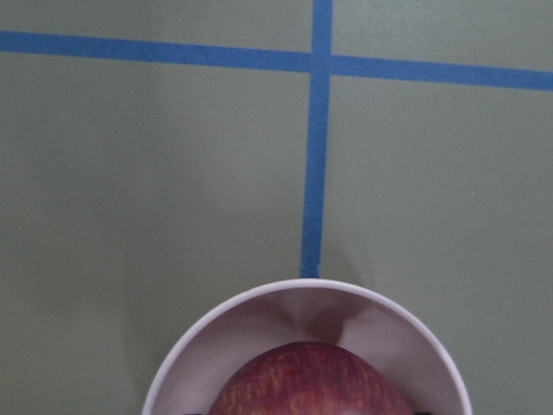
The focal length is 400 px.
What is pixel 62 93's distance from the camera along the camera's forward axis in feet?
0.64

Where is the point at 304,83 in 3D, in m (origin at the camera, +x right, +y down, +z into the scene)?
(0.014, -0.063, 0.202)

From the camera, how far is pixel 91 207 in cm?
19.6

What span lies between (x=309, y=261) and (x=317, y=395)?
7.4cm

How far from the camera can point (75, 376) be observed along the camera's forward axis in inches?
7.69

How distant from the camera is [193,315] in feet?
0.65

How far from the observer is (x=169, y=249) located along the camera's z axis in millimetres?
198

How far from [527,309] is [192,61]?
213 millimetres

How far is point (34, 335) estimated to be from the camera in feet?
0.64

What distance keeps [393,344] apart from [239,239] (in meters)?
0.09

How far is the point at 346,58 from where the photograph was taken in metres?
0.20

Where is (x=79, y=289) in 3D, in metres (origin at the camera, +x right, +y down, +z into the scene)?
(-0.097, 0.039, 0.196)

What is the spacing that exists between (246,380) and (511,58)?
0.20 meters

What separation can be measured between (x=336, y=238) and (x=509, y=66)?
0.417 ft

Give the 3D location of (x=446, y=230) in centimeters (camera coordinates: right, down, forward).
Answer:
(8.7, 1.1, 20.6)

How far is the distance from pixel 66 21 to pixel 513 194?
24.2 cm

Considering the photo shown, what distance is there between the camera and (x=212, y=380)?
0.577 ft

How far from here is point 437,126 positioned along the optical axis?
0.674 feet
